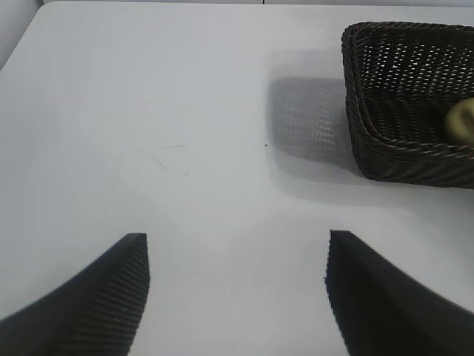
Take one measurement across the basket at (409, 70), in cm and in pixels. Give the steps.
True size ≈ 19.1 cm
Edges: (408, 23), (408, 182)
Size in pixels = 182 − 23 = 159 px
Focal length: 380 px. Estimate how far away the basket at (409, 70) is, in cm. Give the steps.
Distance from the camera = focal length × true size / size in pixels = 380 × 19.1 / 159 = 45.6 cm
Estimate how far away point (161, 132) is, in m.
0.470
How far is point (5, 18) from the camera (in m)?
0.591
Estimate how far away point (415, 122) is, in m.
0.480
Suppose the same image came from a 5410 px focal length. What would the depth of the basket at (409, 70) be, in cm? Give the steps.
Distance from the camera = focal length × true size / size in pixels = 5410 × 19.1 / 159 = 649.9 cm
